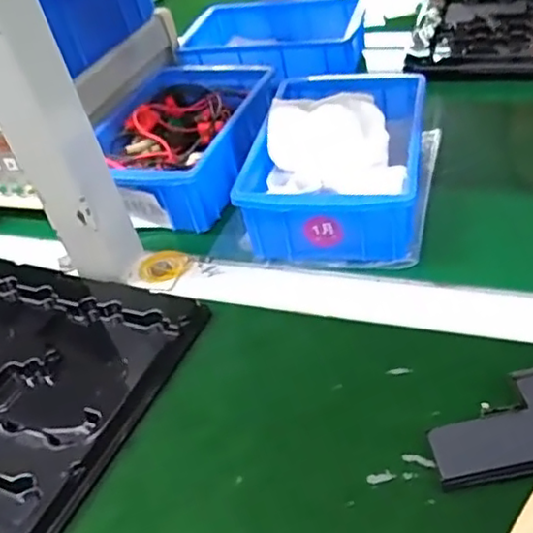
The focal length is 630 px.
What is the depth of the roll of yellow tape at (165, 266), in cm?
50.9
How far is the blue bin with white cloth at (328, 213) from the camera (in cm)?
52.4
